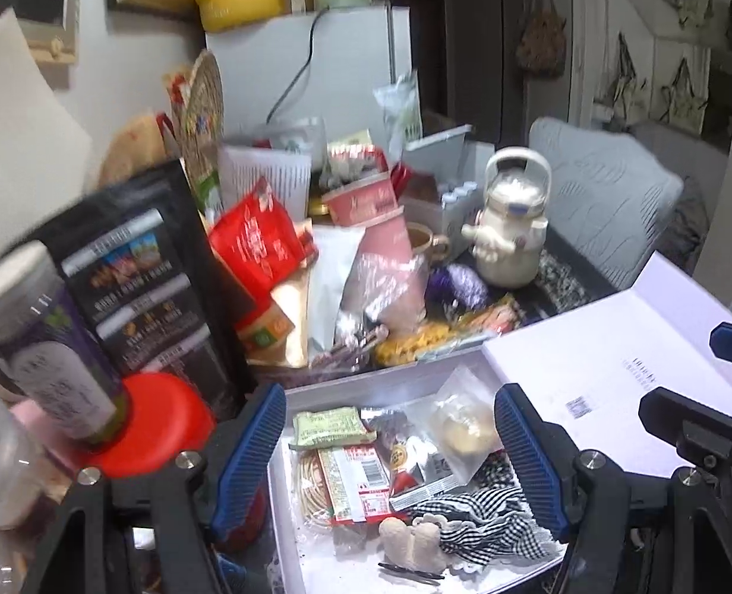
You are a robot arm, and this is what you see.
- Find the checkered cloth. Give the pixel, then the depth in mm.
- (477,524), 214 millimeters
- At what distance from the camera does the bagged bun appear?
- 267 millimeters
